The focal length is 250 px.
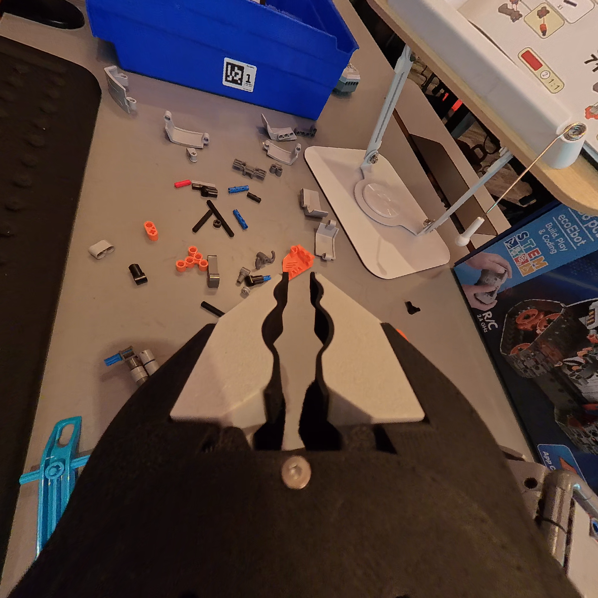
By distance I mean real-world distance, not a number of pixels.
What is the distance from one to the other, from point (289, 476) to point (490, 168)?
0.299 meters

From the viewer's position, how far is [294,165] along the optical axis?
33.7cm

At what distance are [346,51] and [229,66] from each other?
15.7cm

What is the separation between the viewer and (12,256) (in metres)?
0.161

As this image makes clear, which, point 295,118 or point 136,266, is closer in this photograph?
point 136,266

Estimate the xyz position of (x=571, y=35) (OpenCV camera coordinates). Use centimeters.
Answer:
(19.2, -18.5, 17.7)

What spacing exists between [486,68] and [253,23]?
0.821 feet

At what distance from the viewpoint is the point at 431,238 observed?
14.49 inches

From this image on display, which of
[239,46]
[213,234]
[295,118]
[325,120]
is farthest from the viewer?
[325,120]

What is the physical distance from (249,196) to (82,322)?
192 mm

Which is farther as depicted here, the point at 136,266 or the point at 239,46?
the point at 239,46

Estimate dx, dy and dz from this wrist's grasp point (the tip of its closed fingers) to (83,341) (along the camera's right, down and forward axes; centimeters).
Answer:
(-14.6, 4.4, 1.7)

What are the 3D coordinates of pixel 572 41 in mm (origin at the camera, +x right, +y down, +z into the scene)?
(193, -181, 177)

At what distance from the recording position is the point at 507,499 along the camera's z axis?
49mm

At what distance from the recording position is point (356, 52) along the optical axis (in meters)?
0.634

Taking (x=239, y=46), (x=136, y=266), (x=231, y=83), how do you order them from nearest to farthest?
(x=136, y=266), (x=239, y=46), (x=231, y=83)

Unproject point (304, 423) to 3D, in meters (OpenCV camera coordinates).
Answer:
(0.004, 0.098, 0.197)

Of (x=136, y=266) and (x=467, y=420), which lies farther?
(x=136, y=266)

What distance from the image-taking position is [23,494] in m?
0.132

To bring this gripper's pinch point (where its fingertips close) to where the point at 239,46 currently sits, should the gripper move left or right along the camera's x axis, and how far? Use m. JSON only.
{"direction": "left", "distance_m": 0.071}

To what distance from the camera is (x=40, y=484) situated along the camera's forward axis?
12.5cm

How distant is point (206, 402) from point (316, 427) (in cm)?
15.6

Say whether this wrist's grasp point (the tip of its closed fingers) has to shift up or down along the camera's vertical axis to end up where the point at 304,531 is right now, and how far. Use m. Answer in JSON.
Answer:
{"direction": "down", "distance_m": 0.054}

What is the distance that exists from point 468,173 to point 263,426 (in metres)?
0.635

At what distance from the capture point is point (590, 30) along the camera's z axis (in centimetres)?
17.5

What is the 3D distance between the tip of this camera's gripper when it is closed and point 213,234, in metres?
0.133

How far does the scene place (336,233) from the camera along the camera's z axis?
0.958ft
